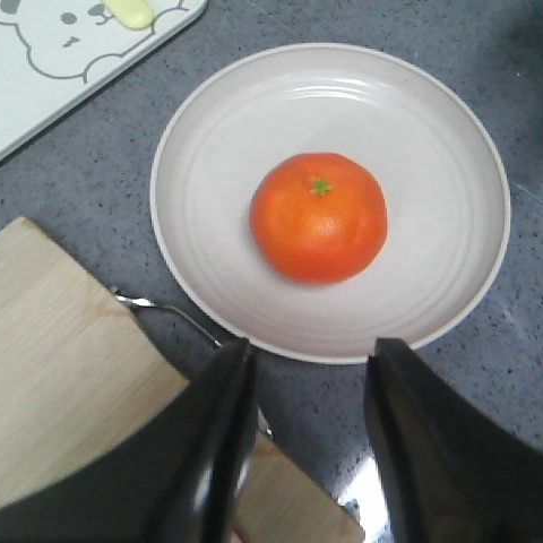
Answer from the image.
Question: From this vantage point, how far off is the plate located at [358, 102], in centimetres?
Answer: 36.0

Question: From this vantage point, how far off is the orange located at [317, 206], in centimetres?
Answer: 26.6

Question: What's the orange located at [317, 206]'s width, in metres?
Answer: 0.070

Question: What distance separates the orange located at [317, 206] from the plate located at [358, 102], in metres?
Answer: 0.123

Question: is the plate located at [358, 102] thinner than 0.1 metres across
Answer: no

